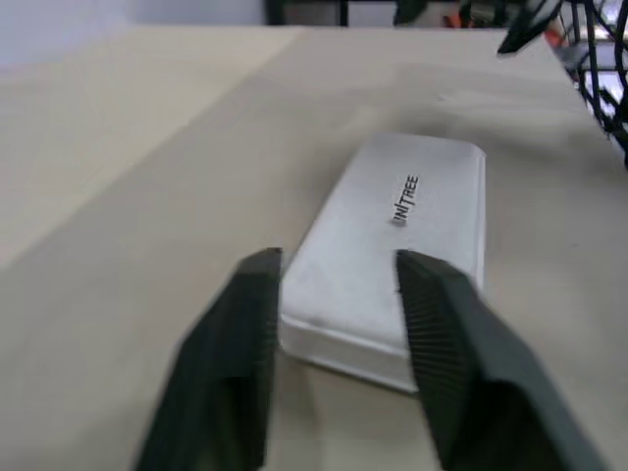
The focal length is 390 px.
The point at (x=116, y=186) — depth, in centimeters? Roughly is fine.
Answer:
Somewhere near 30 centimeters.
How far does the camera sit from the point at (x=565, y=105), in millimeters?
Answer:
Looks like 386 millimeters.
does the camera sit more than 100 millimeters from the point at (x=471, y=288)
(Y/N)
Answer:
N
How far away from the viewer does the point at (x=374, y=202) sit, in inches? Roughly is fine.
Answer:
Approximately 8 inches.
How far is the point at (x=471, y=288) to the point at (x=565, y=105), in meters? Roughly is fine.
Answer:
Roughly 0.41 meters in a straight line.
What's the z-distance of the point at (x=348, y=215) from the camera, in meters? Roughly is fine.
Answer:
That's 0.19 meters.
